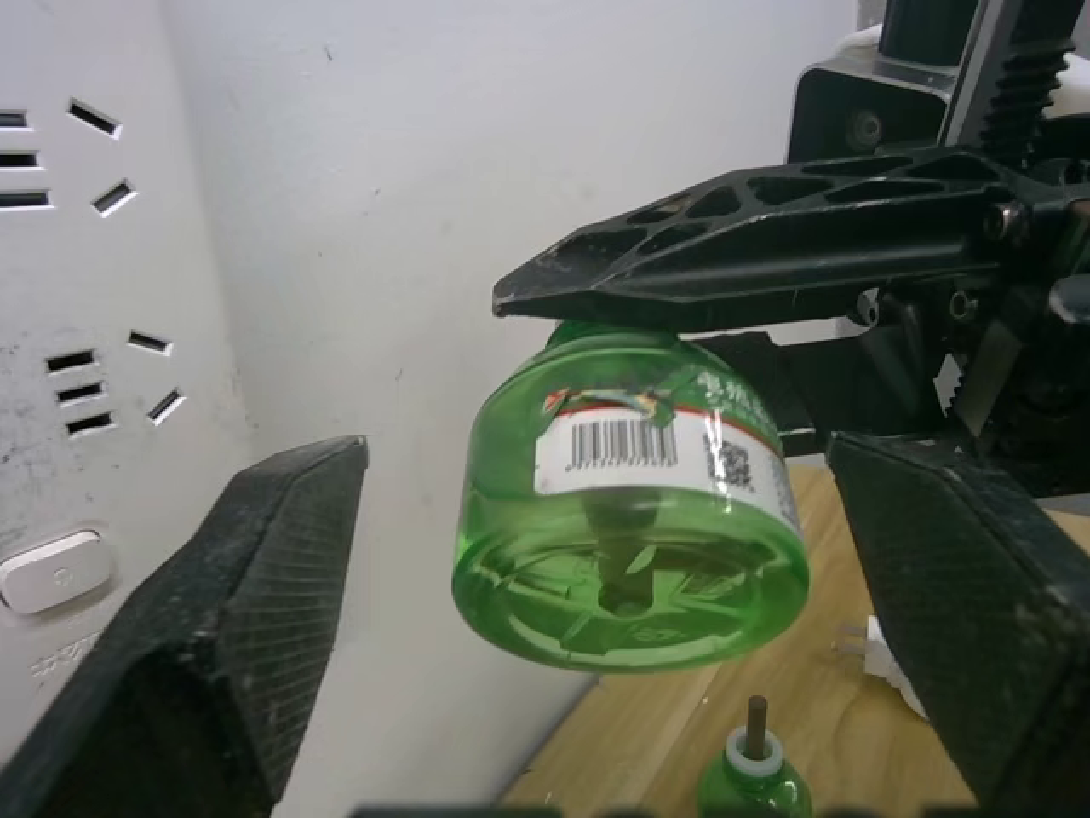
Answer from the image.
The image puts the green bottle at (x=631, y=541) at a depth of 3.0 inches.
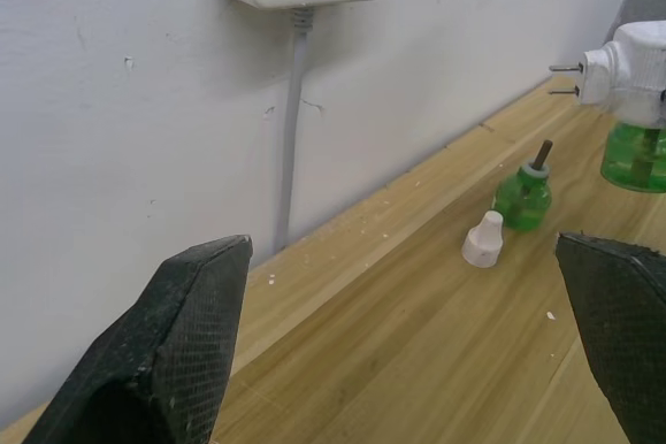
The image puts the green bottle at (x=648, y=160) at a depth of 9.6 inches.
